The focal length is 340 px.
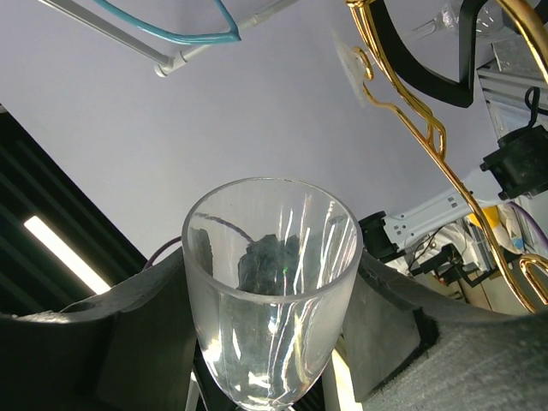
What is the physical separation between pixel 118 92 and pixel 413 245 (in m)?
0.650

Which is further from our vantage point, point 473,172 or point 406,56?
point 473,172

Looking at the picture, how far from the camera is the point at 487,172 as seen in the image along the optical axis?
459mm

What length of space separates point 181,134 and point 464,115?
0.628 metres

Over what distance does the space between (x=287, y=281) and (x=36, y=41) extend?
766mm

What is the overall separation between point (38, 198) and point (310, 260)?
2430 mm

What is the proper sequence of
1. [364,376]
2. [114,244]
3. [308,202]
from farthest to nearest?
[114,244] → [308,202] → [364,376]

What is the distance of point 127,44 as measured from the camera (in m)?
0.520

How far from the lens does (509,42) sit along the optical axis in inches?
21.59

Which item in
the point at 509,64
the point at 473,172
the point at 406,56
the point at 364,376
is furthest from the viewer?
the point at 509,64

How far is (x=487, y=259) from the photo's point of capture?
4.299 ft

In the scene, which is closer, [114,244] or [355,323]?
[355,323]

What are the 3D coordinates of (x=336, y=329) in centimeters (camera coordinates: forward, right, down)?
(10.6, 2.0, 3.9)

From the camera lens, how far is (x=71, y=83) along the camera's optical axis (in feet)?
2.231

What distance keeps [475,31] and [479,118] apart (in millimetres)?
702

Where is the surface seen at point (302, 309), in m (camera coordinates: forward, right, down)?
(0.085, 0.007, 0.026)

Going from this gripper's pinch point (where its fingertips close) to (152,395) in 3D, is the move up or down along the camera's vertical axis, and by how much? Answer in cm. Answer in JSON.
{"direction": "down", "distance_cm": 2.9}

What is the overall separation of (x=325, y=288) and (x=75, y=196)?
2.516 metres

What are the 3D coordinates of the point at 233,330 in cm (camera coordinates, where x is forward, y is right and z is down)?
(9.2, -1.1, 3.4)

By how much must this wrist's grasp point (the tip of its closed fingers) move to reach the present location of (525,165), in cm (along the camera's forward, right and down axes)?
(27.4, 32.4, -6.9)

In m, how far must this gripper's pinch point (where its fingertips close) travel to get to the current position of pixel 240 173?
0.650

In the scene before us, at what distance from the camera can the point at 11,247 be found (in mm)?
1830

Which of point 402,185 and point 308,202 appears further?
point 402,185

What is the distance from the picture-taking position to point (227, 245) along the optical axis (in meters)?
0.127

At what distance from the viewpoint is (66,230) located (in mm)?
2123

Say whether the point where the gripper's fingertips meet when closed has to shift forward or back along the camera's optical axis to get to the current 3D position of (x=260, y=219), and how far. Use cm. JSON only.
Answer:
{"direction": "back", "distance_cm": 2.1}

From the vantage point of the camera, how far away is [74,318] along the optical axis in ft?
0.196
